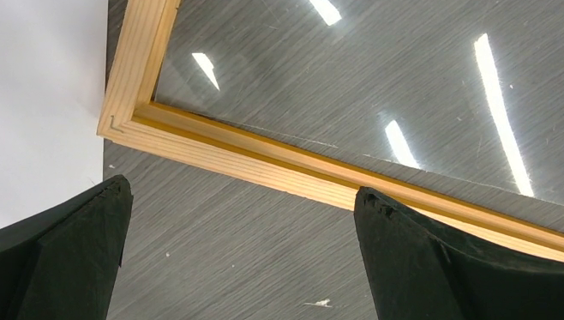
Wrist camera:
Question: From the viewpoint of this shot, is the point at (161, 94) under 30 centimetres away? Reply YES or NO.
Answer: YES

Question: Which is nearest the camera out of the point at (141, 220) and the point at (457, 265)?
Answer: The point at (457, 265)

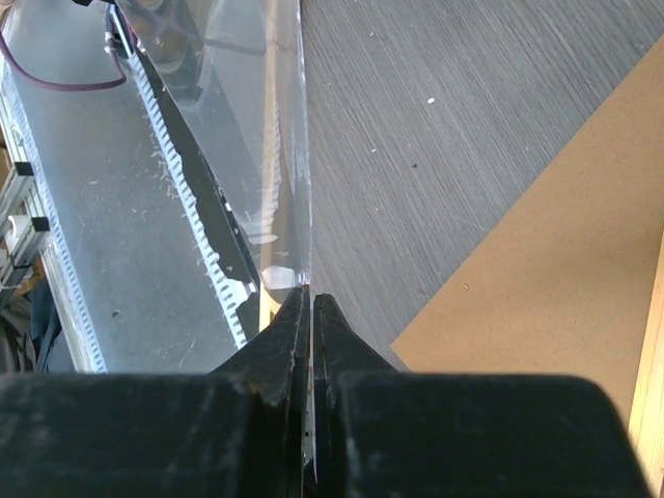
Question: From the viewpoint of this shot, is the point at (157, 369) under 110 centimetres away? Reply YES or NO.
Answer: YES

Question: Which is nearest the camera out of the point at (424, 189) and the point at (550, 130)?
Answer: The point at (550, 130)

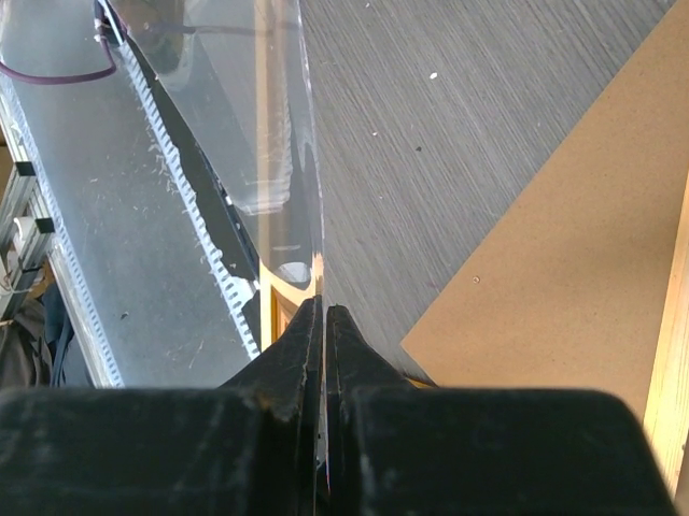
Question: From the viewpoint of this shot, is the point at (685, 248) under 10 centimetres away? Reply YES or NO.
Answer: NO

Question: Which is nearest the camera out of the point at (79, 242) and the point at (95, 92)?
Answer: The point at (95, 92)

